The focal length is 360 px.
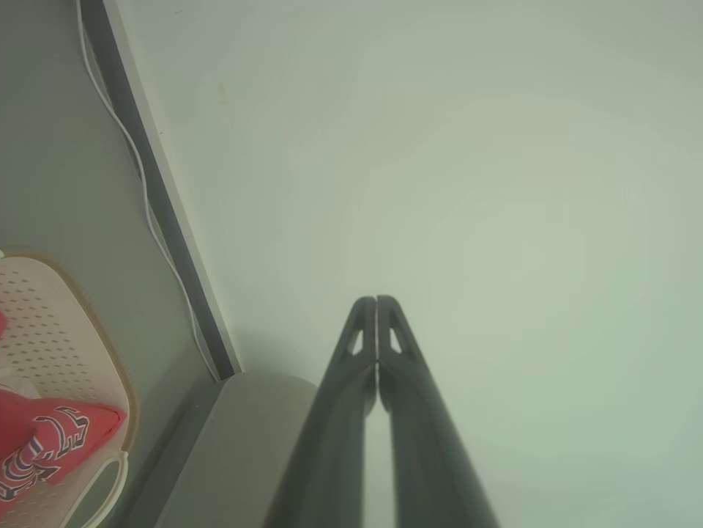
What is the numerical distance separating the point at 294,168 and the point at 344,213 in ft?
0.432

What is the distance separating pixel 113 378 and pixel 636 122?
0.920m

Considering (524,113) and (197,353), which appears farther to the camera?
(197,353)

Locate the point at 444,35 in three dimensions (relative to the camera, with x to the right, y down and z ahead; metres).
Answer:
(0.152, -0.374, 0.584)

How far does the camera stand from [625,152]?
0.621m

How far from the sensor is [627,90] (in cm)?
57.5

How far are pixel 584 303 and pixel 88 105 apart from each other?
3.471 ft

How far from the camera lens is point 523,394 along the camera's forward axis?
913 millimetres

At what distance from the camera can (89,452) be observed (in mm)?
441

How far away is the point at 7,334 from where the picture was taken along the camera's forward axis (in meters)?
0.447

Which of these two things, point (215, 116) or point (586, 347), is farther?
point (586, 347)

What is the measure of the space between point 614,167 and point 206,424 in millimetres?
942

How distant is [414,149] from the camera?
0.676m

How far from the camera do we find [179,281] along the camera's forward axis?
875mm

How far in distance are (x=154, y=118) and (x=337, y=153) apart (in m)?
0.356

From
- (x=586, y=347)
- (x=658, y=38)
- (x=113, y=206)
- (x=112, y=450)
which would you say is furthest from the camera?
(x=586, y=347)

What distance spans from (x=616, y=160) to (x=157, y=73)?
860 mm

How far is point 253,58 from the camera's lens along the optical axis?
0.644 m

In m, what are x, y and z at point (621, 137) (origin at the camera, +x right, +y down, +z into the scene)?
(0.491, -0.232, 0.611)

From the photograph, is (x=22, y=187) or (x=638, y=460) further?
(x=638, y=460)

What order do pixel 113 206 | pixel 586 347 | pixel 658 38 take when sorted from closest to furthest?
pixel 658 38 → pixel 113 206 → pixel 586 347

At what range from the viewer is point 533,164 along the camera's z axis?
0.655 meters

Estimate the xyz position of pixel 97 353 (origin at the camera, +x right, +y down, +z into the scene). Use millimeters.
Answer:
(-317, 112, 464)
